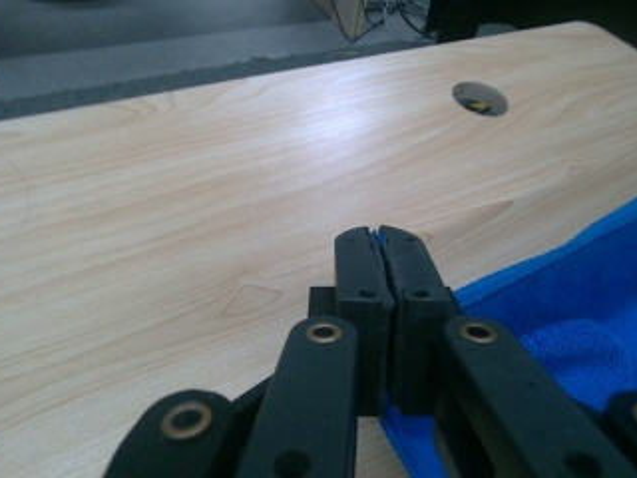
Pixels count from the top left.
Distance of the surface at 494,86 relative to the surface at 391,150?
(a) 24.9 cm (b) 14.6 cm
(b) 14.6 cm
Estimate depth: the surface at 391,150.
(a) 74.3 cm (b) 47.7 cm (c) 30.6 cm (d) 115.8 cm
(c) 30.6 cm
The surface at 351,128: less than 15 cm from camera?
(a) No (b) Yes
(a) No
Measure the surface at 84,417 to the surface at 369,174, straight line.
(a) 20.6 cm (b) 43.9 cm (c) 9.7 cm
(a) 20.6 cm
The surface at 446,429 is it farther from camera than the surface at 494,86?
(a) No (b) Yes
(a) No
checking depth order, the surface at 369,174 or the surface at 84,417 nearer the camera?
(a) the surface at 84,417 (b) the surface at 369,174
(a) the surface at 84,417
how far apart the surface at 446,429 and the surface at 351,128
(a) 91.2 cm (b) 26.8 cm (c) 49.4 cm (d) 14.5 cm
(b) 26.8 cm
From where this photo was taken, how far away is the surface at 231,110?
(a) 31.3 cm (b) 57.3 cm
(a) 31.3 cm
